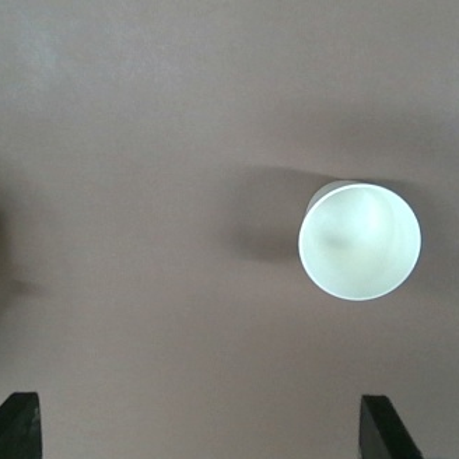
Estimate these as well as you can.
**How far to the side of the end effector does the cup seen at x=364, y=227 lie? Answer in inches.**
right by 4.3

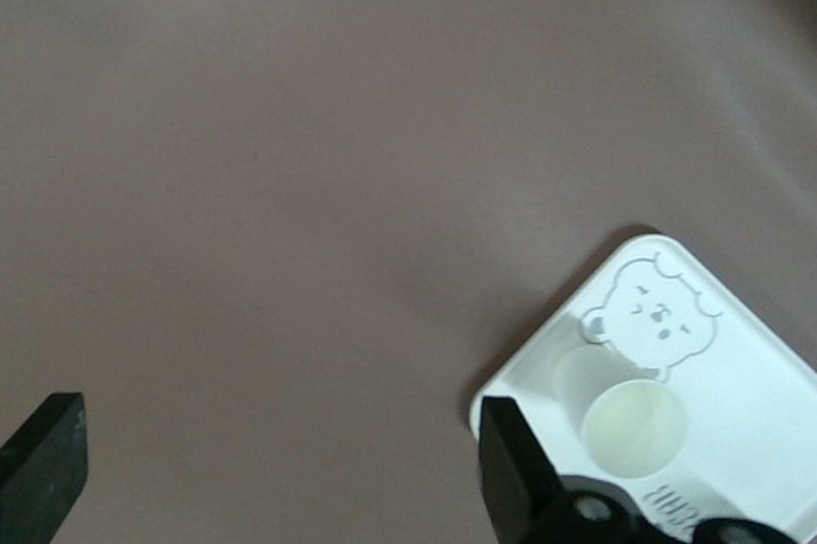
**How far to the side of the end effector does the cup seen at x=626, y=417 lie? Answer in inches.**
right by 8.6

